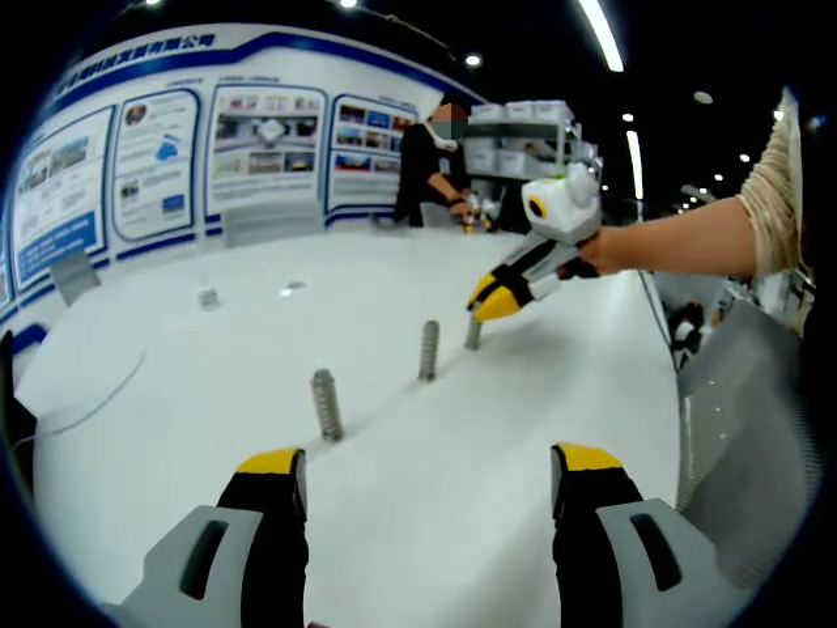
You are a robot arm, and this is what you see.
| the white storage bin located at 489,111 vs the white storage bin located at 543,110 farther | The white storage bin located at 489,111. |
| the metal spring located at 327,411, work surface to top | 5.8 cm. |
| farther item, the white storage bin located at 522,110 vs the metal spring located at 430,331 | The white storage bin. |
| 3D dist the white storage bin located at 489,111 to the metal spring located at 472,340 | 281.4 cm. |
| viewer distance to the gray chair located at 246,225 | 82.6 cm. |
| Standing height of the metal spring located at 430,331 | 5.6 cm. |
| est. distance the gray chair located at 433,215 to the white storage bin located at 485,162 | 137.8 cm. |
